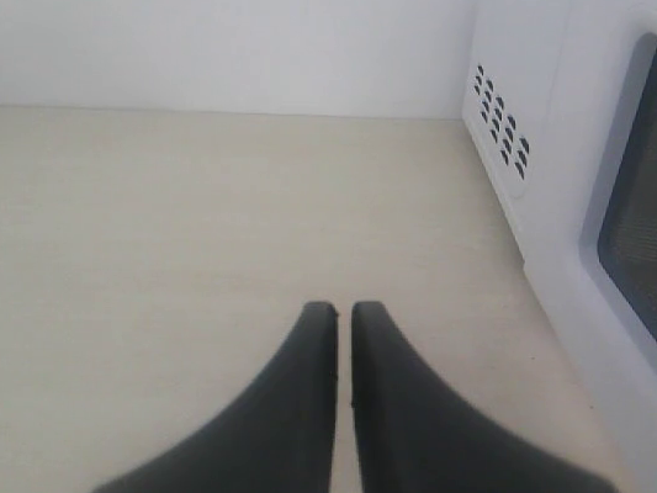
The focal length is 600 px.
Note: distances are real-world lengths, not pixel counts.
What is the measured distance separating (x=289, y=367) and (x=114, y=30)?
1.948ft

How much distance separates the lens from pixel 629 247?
0.976 ft

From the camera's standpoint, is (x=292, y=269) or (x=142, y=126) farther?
(x=142, y=126)

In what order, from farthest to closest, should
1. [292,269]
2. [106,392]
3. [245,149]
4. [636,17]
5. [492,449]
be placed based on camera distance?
1. [245,149]
2. [292,269]
3. [106,392]
4. [636,17]
5. [492,449]

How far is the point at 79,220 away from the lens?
18.96 inches

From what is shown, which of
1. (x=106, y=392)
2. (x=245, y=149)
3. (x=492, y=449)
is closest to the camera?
(x=492, y=449)

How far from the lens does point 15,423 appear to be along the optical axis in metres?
0.328

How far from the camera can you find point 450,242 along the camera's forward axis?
46.6 centimetres

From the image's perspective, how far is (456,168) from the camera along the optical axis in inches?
22.30

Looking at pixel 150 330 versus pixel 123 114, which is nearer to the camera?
pixel 150 330

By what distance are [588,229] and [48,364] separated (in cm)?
31.5

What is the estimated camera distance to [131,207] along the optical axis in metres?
0.498

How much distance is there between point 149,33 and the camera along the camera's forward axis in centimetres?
59.7

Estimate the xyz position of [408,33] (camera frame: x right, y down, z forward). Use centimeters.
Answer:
(7.9, -21.0, 58.5)

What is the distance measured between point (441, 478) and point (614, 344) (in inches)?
10.71

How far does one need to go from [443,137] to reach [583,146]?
0.305 meters

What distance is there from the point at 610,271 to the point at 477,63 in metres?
0.290

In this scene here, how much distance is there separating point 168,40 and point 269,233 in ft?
0.852

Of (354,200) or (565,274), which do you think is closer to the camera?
(565,274)

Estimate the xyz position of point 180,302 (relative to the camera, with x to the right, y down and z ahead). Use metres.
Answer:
(-0.097, 0.036, 0.405)

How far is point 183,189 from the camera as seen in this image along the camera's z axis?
0.524 metres

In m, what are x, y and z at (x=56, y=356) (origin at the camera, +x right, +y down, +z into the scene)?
(-0.158, 0.063, 0.366)

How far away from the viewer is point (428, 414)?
0.241 ft
